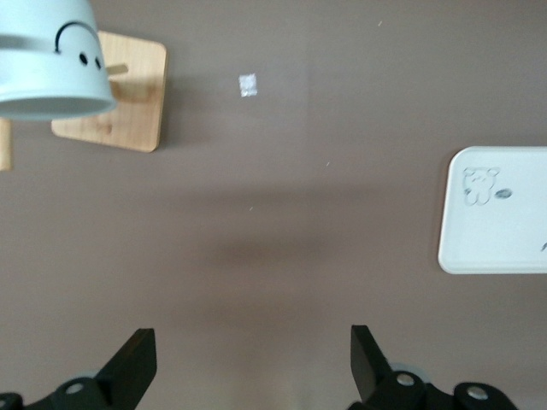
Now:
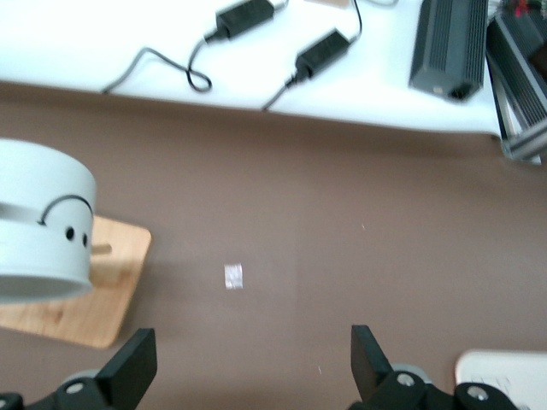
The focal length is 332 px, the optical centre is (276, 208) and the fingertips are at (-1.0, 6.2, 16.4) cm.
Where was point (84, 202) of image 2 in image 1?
[86, 27]
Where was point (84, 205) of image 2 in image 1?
[86, 30]
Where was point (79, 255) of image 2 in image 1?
[97, 77]
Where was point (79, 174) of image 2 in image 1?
[73, 1]
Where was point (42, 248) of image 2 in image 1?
[66, 73]
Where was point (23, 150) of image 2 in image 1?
out of view
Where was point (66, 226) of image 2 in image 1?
[78, 52]
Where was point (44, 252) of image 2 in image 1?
[69, 76]
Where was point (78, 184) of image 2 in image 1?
[75, 9]
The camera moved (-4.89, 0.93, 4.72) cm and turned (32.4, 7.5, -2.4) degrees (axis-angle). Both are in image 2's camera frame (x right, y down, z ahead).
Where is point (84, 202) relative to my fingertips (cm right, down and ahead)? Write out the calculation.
In image 1: (86, 27)
Lens distortion: small
With the camera's turn undone = (86, 27) rotated by (-32.4, -7.5, 2.4) degrees = (58, 217)
Parallax in x = 58 - 84 = -26 px
Pixels from centre = 58 - 276 = -218 px
Depth = (focal length × move right - pixels from centre × move ahead) / parallax = (332 × (-4.89) - (-218) × 4.72) / (-26) = (-1623.48 - (-1028.96)) / (-26) = -594.52 / (-26) = 22.9 cm
Right of the camera = (x - centre x) × depth / focal length = (84 - 276) × 22.9 / 332 = -13.2 cm
Down from the camera = (y - centre y) × depth / focal length = (202 - 208) × 22.9 / 332 = -0.4 cm
Offset = (right, down, depth) - fingertips = (-13.2, -0.4, 22.9) - (-1.0, 6.2, 16.4) = (-12.2, -6.6, 6.5) cm
Between the fingers? no
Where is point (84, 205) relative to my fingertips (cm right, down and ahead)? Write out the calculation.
In image 1: (86, 30)
Lens distortion: small
With the camera's turn undone = (86, 30) rotated by (-32.4, -7.5, 2.4) degrees = (57, 219)
Parallax in x = 57 - 84 = -27 px
Pixels from centre = 57 - 276 = -219 px
Depth = (focal length × move right - pixels from centre × move ahead) / parallax = (332 × (-4.89) - (-219) × 4.72) / (-27) = (-1623.48 - (-1033.68)) / (-27) = -589.8 / (-27) = 21.8 cm
Right of the camera = (x - centre x) × depth / focal length = (84 - 276) × 21.8 / 332 = -12.6 cm
Down from the camera = (y - centre y) × depth / focal length = (205 - 208) × 21.8 / 332 = -0.2 cm
Offset = (right, down, depth) - fingertips = (-12.6, -0.2, 21.8) - (-1.0, 6.2, 16.4) = (-11.6, -6.4, 5.4) cm
Between the fingers? no
